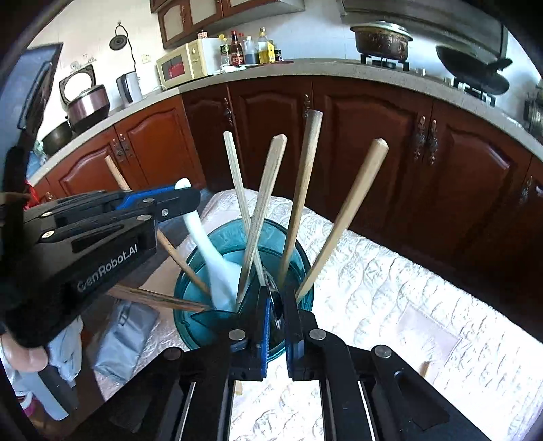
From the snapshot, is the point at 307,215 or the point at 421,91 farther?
the point at 421,91

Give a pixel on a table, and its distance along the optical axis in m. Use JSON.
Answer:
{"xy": [390, 305], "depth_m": 0.240}

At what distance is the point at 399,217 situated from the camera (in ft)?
2.430

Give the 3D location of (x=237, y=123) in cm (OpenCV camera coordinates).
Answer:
(-17.3, -55.7, 88.5)

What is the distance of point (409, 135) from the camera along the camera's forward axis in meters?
0.517

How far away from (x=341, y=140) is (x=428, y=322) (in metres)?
0.673

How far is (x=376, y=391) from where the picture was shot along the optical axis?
49mm

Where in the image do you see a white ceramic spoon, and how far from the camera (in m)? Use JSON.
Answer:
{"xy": [217, 265], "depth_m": 0.163}

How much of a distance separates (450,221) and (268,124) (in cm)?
84.8

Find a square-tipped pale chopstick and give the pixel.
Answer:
[237, 189]

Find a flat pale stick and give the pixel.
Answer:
(261, 210)

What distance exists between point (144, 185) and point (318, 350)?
4.094 ft

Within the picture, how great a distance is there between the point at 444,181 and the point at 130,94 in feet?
5.275

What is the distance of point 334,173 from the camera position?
794 millimetres

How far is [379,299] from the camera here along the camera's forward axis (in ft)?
0.814

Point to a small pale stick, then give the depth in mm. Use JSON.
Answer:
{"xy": [424, 367], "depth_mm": 184}

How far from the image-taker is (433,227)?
2.173 ft

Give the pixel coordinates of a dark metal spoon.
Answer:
(273,295)

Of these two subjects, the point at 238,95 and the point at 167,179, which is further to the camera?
the point at 167,179

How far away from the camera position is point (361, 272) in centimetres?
26.6

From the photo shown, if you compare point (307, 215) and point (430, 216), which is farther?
point (430, 216)

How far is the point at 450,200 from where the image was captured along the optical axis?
551 mm

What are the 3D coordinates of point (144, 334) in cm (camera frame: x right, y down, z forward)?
(-19.3, 14.1, 24.7)
